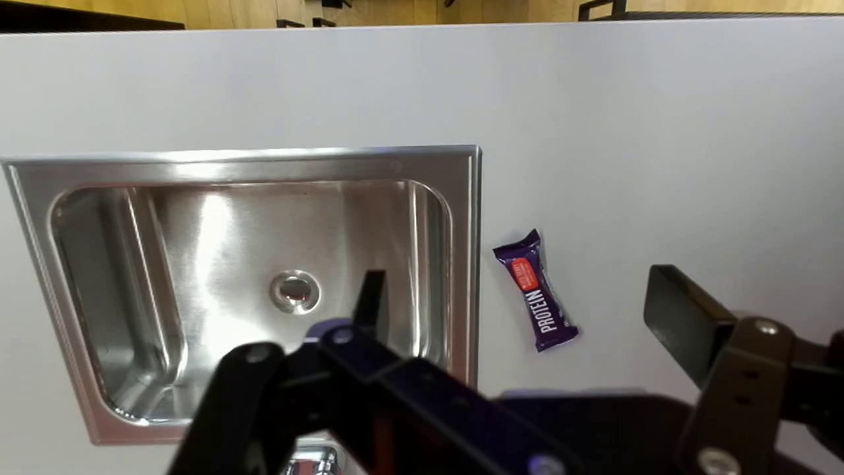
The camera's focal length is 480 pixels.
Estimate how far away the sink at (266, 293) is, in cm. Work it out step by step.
Actual size: about 49.2 cm
Opposite edges: (46, 303), (479, 285)
Size in the image = sqrt((479 - 46)^2 + (303 - 285)^2) = 433 px
Distance from the camera = focal length * actual size / size in the image = 480 * 49.2 / 433 = 54.5 cm
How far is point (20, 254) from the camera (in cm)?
53.0
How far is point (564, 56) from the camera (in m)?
0.458
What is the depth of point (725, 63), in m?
0.461
